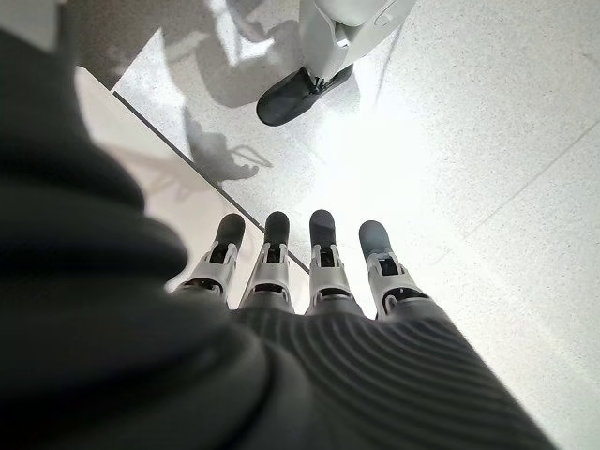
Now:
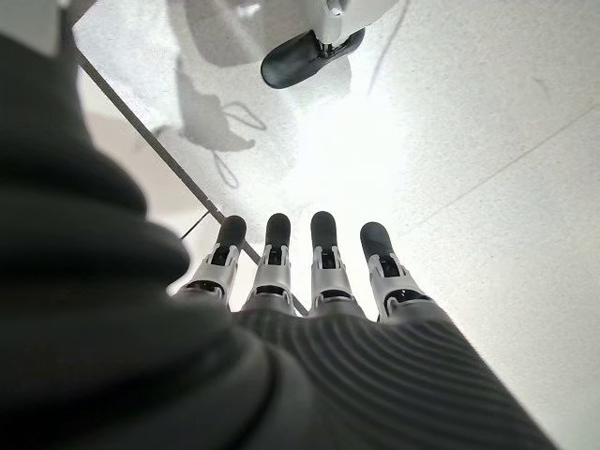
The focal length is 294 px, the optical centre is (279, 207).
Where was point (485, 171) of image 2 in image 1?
[547, 155]
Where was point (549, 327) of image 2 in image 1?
out of view
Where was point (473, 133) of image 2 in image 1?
[528, 118]
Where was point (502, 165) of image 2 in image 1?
[564, 147]
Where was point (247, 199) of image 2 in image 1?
hidden
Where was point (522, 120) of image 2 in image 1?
[577, 98]
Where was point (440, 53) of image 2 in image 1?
[479, 44]
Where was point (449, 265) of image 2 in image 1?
[524, 261]
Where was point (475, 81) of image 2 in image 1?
[521, 65]
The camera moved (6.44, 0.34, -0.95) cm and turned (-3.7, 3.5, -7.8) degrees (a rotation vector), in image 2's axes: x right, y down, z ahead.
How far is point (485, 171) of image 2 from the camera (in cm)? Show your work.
In image 1: (547, 155)
Lens distortion: too large to triangulate
Depth by eye ≈ 59.7 cm
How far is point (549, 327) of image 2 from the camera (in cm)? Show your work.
In image 1: out of view, so can't triangulate
Depth by eye ≈ 65.5 cm
